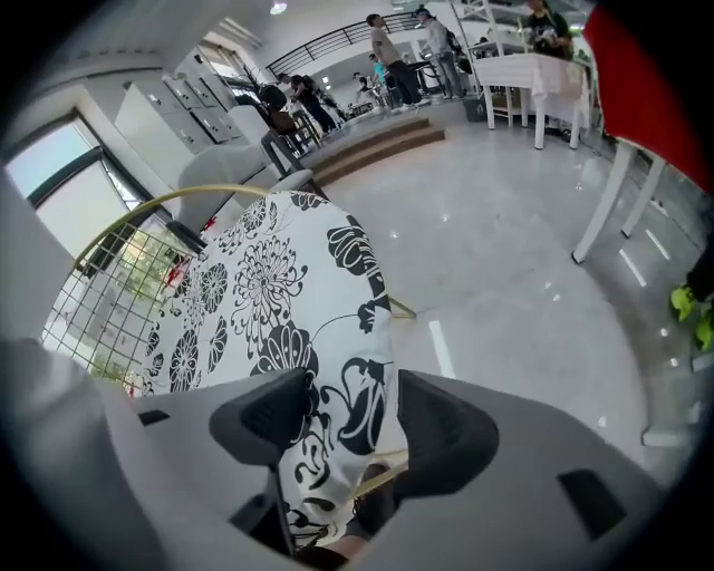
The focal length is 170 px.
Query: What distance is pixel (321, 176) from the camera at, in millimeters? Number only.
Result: 1561
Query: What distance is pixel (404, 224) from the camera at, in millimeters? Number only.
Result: 789
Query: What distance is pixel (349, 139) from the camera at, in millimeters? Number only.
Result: 1698
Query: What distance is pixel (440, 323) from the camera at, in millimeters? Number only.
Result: 484
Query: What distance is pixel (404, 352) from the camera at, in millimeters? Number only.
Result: 487
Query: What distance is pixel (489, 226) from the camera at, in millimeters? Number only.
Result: 572
